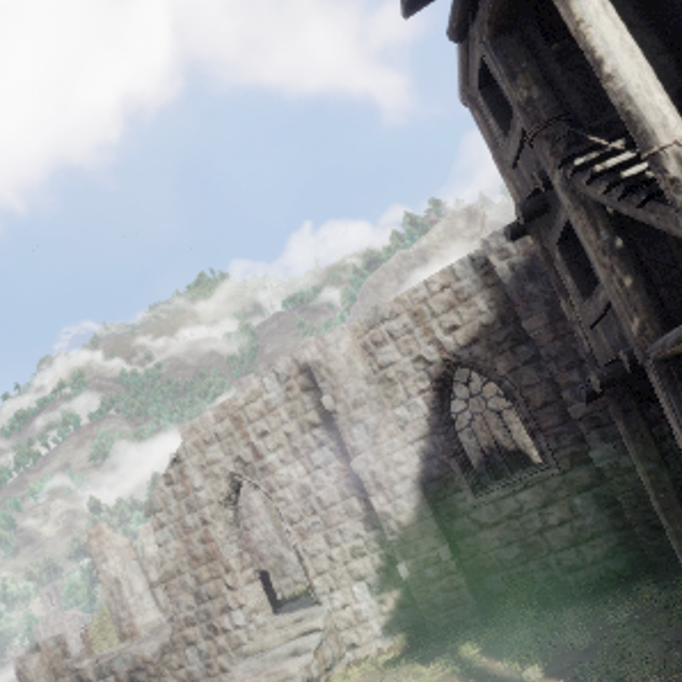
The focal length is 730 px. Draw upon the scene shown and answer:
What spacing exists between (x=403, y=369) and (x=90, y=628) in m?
25.9

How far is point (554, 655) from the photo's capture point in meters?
13.1

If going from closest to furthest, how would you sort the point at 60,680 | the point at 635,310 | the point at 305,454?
the point at 635,310
the point at 305,454
the point at 60,680

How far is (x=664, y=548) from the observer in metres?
14.7

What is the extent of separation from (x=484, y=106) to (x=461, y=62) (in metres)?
0.82

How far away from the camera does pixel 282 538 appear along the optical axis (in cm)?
3719

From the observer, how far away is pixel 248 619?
1903cm

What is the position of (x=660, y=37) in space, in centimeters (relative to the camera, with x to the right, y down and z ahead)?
(416, -398, 1045)

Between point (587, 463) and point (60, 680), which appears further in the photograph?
point (60, 680)

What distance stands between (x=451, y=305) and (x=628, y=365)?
290 inches

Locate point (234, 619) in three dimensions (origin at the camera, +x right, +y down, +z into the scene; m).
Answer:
(-2.94, 7.57, 19.22)

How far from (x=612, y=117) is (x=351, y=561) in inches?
466

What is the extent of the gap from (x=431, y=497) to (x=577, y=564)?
3344 millimetres

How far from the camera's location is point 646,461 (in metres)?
11.5

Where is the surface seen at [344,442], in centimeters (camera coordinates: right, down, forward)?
(0, 253, 1774)

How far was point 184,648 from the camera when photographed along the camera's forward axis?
1988cm

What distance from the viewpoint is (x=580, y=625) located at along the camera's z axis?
13.8m

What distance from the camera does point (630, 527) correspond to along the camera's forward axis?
15.3 meters

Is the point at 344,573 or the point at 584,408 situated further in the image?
the point at 344,573

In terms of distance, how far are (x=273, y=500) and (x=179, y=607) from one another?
455cm

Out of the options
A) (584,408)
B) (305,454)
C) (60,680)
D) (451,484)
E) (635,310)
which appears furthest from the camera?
(60,680)

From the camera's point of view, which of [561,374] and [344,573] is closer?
[561,374]

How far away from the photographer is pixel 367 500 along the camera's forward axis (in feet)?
58.3
